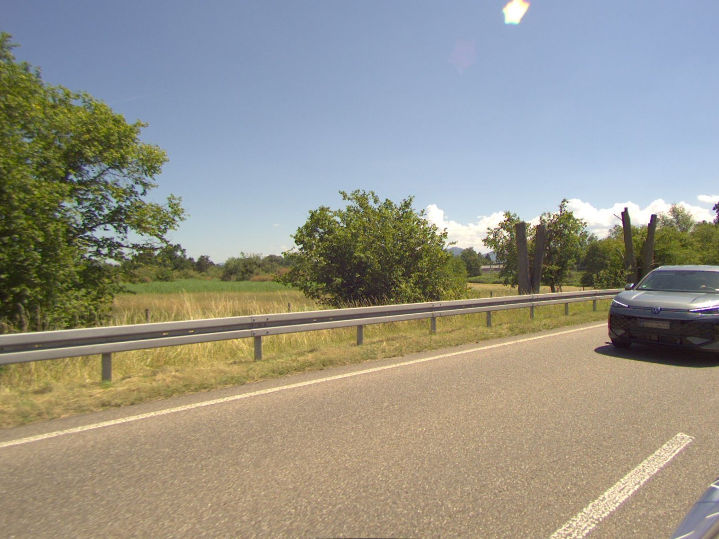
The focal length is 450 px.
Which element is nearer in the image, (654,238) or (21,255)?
(21,255)

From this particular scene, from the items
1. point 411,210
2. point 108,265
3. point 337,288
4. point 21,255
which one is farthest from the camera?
point 411,210

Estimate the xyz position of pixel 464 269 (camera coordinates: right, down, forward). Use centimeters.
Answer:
(484, -2, 2034)

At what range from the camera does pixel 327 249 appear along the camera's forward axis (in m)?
13.3

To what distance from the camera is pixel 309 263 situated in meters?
13.0

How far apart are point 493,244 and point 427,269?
3269 cm

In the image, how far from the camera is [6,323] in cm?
807

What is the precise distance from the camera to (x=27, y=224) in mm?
7711

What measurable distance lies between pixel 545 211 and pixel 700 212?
2712 centimetres

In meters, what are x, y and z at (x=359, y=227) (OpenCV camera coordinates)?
(0.00, -1.24, 13.82)

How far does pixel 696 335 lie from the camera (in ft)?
22.7

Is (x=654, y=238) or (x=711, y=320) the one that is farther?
(x=654, y=238)

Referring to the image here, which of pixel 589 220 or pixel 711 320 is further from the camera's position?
pixel 589 220

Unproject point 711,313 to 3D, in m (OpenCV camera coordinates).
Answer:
(5.50, 0.66, 6.89)

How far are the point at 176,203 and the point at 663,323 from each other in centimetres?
1072

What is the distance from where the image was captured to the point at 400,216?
15941 mm

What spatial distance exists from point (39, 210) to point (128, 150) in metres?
2.85

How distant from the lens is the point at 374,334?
33.2 ft

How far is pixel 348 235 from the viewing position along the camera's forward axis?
13734 millimetres

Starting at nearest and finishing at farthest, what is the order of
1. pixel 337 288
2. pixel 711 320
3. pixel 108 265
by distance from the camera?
pixel 711 320 < pixel 108 265 < pixel 337 288

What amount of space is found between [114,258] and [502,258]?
40.3m

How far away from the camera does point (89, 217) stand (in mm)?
9853

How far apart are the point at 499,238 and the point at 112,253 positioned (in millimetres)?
41244
